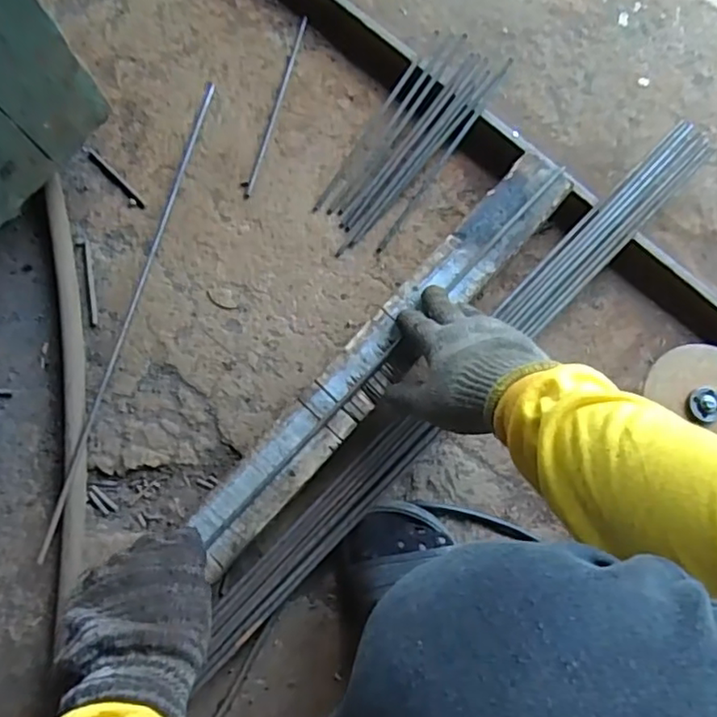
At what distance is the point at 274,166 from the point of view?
2.161 feet

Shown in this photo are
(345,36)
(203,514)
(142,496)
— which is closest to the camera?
(203,514)

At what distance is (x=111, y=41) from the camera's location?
2.265 feet

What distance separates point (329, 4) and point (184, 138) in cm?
21.7

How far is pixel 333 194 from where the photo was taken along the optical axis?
650 millimetres

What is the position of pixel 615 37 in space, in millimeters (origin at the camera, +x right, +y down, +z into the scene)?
(301, -375, 724)

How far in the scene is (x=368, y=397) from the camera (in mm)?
562

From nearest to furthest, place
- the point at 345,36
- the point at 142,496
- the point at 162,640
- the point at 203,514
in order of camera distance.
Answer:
the point at 162,640
the point at 203,514
the point at 142,496
the point at 345,36

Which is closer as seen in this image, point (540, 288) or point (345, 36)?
point (540, 288)

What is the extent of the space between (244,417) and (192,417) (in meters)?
0.051

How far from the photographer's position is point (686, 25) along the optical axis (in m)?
0.738

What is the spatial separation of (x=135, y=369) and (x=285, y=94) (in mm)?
340

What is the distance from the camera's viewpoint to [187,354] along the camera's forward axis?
2.008ft

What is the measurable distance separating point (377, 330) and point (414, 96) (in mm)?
268

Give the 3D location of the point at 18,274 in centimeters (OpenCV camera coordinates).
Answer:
(-34.7, -8.6, 62.8)

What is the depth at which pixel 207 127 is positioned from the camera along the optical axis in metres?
0.667

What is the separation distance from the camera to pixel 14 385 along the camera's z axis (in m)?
0.607

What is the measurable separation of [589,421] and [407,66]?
463 mm

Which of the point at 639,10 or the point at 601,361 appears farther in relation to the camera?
the point at 639,10

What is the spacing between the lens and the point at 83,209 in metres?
0.642

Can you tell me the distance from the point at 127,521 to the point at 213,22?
54.7 centimetres

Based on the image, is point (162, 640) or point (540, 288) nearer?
point (162, 640)

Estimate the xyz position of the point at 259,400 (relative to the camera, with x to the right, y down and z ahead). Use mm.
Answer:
(-97, 41, 605)
